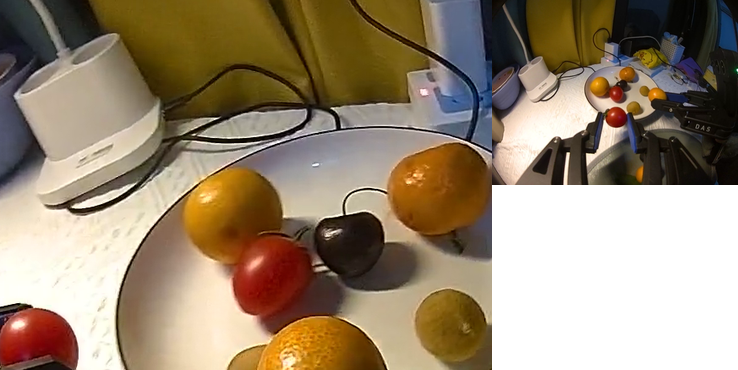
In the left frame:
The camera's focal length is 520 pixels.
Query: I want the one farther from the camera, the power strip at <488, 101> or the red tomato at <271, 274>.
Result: the power strip
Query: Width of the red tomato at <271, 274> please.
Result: 1.1 inches
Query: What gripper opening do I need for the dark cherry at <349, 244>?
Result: 1.1 inches
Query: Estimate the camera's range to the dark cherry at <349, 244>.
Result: 8.1 inches
